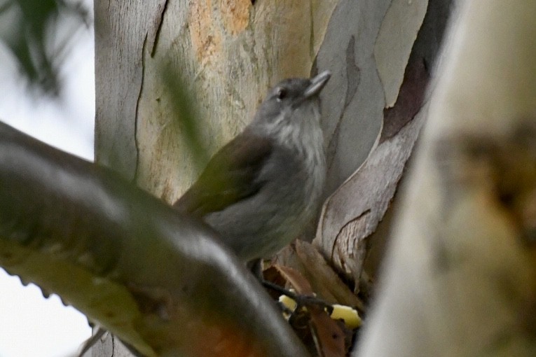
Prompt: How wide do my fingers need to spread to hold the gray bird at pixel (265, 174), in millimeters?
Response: 70 millimeters

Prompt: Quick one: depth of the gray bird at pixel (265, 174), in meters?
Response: 0.752 meters

